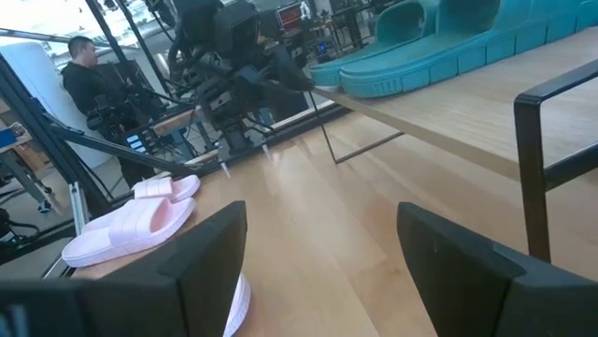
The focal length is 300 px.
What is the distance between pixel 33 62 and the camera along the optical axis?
3.054 metres

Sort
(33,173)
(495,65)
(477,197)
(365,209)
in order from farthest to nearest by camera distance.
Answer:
(33,173) > (365,209) > (477,197) > (495,65)

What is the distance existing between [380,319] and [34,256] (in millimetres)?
765

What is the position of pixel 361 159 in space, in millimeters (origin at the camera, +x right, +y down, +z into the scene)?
(111, -15, 537)

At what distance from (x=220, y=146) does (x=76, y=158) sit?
319 millimetres

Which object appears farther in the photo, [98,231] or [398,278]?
[98,231]

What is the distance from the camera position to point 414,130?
21.8 cm

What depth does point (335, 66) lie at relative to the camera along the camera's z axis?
344 mm

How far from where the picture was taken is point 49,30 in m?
3.270

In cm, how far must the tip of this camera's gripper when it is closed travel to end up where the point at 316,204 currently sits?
35.6

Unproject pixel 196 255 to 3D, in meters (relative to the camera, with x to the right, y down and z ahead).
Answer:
(-0.022, 0.019, 0.065)

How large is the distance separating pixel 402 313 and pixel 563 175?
0.193 meters

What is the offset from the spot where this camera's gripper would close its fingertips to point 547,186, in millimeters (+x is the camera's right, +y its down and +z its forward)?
(87, -11, 8)

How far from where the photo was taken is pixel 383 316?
10.47 inches

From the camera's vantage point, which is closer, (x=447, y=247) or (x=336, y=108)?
(x=447, y=247)

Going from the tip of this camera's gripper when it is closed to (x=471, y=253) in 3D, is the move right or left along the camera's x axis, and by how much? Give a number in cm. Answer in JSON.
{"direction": "right", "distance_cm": 3.0}

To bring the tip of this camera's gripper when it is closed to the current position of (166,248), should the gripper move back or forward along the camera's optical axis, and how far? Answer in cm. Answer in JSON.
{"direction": "back", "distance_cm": 4.1}

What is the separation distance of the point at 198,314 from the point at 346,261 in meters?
0.295

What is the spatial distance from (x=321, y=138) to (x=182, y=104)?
6.159 feet

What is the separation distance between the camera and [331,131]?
28.00 inches

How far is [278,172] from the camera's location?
0.611 metres

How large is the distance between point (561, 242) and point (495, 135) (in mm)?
183

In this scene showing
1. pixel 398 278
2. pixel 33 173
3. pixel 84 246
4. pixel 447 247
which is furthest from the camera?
pixel 33 173

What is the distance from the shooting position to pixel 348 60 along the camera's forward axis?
1.177 feet

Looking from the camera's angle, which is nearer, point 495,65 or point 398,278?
point 495,65

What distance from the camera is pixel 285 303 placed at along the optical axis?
0.315 m

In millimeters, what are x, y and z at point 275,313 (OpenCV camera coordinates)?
(-24, 149, 309)
